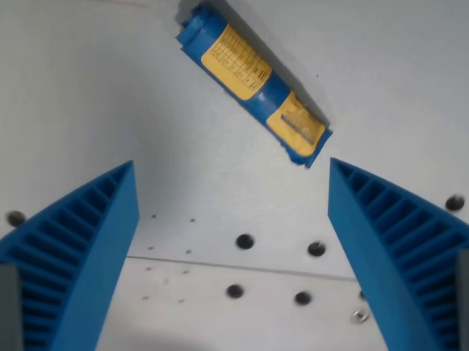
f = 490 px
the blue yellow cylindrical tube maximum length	145 millimetres
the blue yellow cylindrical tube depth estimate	350 millimetres
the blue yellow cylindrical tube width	36 millimetres
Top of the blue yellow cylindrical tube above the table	29 millimetres
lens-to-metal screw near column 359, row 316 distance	501 millimetres
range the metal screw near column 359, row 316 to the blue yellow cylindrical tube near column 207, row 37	324 millimetres
